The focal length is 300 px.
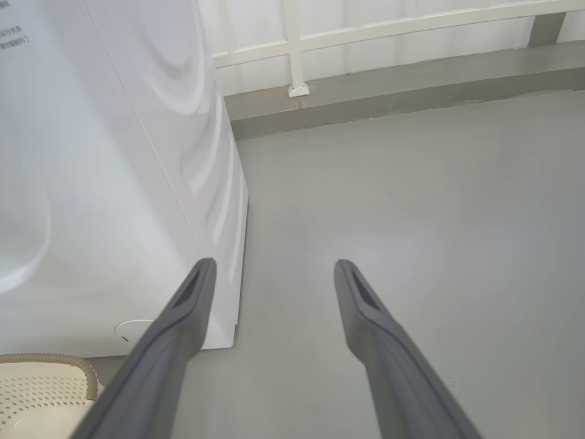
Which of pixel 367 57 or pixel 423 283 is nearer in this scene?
pixel 423 283

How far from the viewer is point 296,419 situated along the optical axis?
1.311ft

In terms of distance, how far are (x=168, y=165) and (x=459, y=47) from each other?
1252mm

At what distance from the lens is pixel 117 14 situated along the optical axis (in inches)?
9.83

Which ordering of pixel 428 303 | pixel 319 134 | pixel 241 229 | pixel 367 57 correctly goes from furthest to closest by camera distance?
pixel 367 57, pixel 319 134, pixel 241 229, pixel 428 303

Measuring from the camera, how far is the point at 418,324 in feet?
1.605

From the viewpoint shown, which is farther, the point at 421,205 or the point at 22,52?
the point at 421,205

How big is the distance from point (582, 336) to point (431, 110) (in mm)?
807

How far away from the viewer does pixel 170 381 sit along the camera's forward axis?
0.210 feet

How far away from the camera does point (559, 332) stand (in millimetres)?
452

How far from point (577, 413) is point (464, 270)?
0.816 ft

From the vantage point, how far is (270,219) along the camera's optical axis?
2.415 ft

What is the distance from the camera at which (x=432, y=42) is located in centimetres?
114.2

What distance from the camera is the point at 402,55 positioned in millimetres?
1165

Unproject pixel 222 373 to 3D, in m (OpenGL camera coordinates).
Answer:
(-0.114, -0.251, -0.459)

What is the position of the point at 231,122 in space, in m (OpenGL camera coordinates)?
(-0.214, 0.337, -1.043)

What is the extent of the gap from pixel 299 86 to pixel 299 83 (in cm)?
1.0

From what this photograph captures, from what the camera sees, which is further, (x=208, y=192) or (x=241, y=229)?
(x=241, y=229)

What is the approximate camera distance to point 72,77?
0.642 ft

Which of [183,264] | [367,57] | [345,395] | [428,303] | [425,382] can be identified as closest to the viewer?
[425,382]

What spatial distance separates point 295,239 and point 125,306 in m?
0.389

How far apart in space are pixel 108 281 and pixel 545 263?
703 millimetres

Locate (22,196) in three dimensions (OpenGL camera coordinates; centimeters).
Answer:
(-27.0, 2.4, -27.2)
